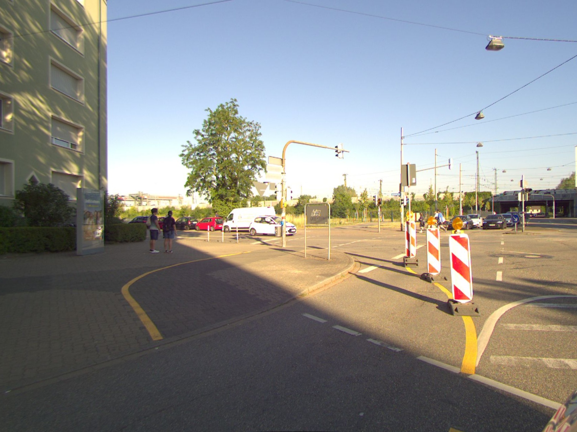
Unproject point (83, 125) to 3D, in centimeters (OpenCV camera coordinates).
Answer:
(-1267, -539, 2247)

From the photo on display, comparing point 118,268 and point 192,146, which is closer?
point 118,268

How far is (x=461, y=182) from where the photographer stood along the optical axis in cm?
6579

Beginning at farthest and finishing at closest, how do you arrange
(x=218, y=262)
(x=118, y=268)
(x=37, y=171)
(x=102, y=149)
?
(x=102, y=149)
(x=37, y=171)
(x=218, y=262)
(x=118, y=268)

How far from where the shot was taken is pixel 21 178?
17.4 m

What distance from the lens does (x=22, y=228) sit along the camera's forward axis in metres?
13.0

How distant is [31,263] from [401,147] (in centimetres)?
3545

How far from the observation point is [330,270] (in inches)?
352

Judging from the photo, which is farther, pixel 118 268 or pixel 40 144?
pixel 40 144

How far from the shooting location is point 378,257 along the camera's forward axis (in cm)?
1230

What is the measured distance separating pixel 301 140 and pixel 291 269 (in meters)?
11.2

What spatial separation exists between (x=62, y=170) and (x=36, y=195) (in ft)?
20.5

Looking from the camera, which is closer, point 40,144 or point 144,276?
point 144,276

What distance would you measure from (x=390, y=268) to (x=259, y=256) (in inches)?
183

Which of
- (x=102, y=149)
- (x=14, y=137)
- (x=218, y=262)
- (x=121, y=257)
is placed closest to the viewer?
(x=218, y=262)

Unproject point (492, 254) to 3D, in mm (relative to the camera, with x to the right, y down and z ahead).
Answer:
(6885, 1258, 11869)

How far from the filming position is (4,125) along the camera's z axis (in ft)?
55.1

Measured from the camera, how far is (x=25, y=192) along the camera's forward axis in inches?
594

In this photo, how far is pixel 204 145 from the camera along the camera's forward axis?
45472 mm

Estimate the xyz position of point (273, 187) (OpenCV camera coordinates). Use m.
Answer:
(-0.73, -1.37, 17.92)

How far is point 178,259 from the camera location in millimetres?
11730

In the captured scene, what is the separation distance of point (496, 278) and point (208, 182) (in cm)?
3946

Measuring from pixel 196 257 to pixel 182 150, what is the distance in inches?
1431
